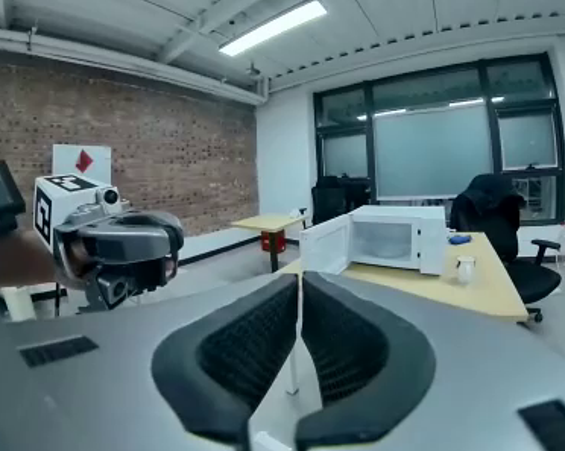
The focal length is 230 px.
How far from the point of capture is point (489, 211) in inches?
52.54

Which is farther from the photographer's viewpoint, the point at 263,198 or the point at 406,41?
the point at 263,198

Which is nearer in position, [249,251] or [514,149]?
[514,149]

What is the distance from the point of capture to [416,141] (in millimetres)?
2790

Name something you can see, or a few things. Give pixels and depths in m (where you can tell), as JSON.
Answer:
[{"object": "wooden table", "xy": [505, 292]}, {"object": "office chair", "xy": [505, 223], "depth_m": 1.320}, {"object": "small white cup", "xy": [465, 269], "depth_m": 0.770}, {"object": "white microwave", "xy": [397, 237], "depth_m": 1.095}]

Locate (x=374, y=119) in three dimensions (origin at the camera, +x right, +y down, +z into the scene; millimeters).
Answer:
(1408, -1574, 3056)

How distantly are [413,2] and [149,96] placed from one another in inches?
133.06

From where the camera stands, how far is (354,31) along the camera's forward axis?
1.999 m

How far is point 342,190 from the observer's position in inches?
125.10

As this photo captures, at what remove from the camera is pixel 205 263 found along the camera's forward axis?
328.0cm

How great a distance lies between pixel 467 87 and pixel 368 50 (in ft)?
4.977

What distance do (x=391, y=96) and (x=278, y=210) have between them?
2.709m

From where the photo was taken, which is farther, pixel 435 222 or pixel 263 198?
pixel 263 198

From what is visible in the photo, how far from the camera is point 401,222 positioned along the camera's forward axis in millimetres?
959

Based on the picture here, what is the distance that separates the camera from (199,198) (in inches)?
133.59

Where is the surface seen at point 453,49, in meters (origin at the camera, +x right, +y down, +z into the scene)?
(2.114, -2.034, 1.805)

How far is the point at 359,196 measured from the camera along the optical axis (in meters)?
3.541

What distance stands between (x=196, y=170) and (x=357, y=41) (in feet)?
9.641
